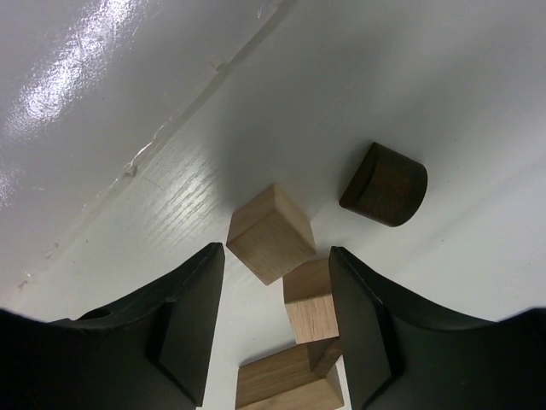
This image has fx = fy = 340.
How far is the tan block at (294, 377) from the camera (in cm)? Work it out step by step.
True span ≈ 6.3 cm
Edges: (238, 377), (338, 377)
Span in the image = 338 - 238 = 100 px
Distance = focal length × true span / span in the image = 340 × 6.3 / 100 = 21.4 cm
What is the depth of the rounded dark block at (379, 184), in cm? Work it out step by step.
True span ≈ 3.3 cm
Edges: (355, 173), (420, 203)
Span in the image = √((420 - 355)² + (203 - 173)²) = 72 px
Distance = focal length × true span / span in the image = 340 × 3.3 / 72 = 15.6 cm
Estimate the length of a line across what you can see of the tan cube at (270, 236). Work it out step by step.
True span ≈ 3.8 cm
Edges: (246, 204), (293, 268)
Span in the image = √((293 - 246)² + (268 - 204)²) = 79 px
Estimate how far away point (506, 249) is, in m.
0.187
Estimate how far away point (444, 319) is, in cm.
7.3
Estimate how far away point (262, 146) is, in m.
0.156
